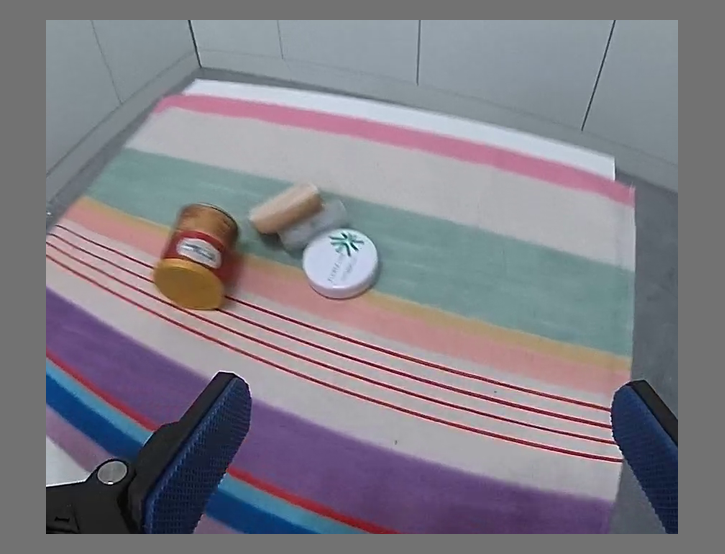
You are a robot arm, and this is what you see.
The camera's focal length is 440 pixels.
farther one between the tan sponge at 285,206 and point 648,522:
point 648,522
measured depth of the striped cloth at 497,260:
34.2cm
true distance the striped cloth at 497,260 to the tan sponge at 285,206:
17.3cm
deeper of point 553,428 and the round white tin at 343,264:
the round white tin at 343,264
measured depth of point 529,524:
22.8cm
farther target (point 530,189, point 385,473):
point 530,189
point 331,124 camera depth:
45.7cm
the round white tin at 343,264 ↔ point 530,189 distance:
19.1cm
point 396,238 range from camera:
36.3cm
